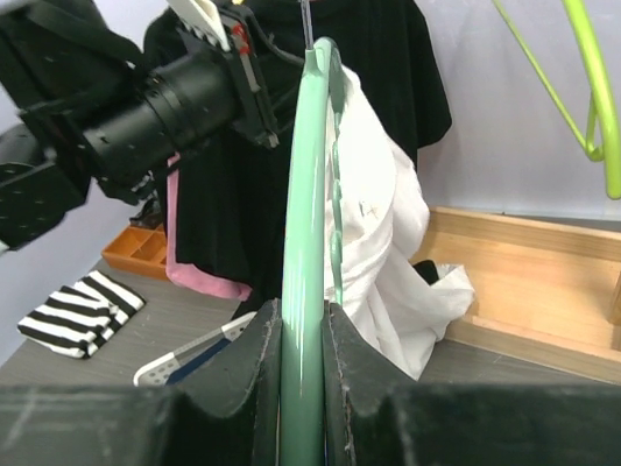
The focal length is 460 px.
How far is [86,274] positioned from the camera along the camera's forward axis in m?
1.042

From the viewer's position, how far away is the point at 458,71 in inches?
29.47

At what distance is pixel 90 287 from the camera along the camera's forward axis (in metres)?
0.949

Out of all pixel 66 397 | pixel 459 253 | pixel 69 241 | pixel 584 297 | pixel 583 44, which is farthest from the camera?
pixel 69 241

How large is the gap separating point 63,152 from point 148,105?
6.4cm

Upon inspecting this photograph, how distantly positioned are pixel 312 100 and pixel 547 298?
649 mm

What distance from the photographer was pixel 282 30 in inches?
19.94

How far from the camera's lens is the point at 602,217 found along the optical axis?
0.814 metres

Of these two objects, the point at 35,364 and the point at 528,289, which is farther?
the point at 35,364

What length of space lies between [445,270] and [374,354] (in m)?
0.679

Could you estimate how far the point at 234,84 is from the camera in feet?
1.070

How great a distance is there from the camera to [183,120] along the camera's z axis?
31.9cm

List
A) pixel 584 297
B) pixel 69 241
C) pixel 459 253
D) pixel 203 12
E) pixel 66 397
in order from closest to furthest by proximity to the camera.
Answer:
pixel 66 397 < pixel 203 12 < pixel 584 297 < pixel 459 253 < pixel 69 241

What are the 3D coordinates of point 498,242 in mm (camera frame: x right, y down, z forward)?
(327, 18, 797)

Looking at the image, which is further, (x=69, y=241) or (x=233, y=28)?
(x=69, y=241)

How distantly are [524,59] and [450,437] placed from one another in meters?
0.789

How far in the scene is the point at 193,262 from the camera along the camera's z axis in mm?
514

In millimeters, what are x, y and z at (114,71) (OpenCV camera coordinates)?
(-123, -101, 289)

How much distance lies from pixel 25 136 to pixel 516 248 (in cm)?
72.4

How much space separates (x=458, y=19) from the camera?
27.48 inches

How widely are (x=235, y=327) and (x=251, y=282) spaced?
0.170 meters

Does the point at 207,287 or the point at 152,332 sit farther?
the point at 152,332

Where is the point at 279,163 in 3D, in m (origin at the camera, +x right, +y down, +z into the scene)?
(-0.036, -0.078, 0.523)
